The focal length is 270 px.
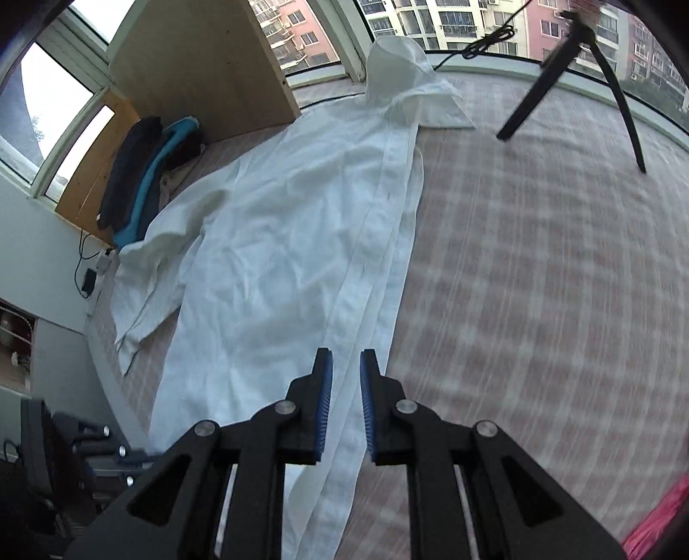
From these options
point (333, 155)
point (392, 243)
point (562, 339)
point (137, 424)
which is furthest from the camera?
point (137, 424)

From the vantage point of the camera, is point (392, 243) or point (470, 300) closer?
point (470, 300)

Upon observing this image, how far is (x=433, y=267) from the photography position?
0.662 feet

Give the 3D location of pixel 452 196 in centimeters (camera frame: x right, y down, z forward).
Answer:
(9.7, -8.1, 21.5)

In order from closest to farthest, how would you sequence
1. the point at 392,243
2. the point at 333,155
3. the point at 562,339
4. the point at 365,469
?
1. the point at 562,339
2. the point at 365,469
3. the point at 392,243
4. the point at 333,155

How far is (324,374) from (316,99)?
0.45m

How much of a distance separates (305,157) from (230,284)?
0.17 m

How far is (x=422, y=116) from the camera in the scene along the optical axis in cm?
24.8

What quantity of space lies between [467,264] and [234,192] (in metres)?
0.27

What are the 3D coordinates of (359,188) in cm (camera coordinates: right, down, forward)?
(1.4, -9.3, 23.9)

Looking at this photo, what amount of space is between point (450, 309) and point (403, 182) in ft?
0.42

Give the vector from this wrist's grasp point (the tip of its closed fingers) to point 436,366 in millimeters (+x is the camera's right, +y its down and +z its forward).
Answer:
(64, 20, 47)

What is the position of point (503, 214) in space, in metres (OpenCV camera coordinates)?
(0.135, -0.062, 0.191)

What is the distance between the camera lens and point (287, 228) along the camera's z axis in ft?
0.83

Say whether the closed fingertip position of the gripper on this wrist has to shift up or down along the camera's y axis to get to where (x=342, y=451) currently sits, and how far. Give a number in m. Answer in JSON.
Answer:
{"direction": "down", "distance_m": 0.091}

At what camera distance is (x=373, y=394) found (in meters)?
0.09

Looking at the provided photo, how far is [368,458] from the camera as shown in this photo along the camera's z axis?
0.17m

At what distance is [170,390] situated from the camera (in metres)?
0.24

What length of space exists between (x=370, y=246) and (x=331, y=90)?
1.138 feet

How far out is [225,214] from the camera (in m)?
0.28

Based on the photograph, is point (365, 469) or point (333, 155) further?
point (333, 155)

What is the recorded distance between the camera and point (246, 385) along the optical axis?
0.22 meters

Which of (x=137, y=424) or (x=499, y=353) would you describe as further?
(x=137, y=424)

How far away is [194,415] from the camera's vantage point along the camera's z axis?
0.733ft

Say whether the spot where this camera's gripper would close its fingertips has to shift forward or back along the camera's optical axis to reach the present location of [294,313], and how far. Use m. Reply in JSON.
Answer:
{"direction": "forward", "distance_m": 0.093}

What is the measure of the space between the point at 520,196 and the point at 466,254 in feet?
0.27

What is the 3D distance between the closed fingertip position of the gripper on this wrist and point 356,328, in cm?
7.5
